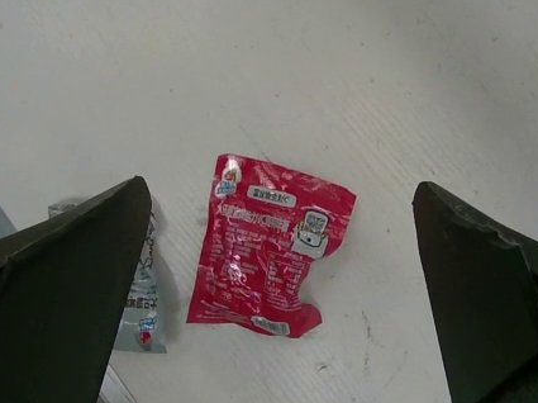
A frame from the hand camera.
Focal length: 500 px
- the red-pink packet est. width (mm): 72
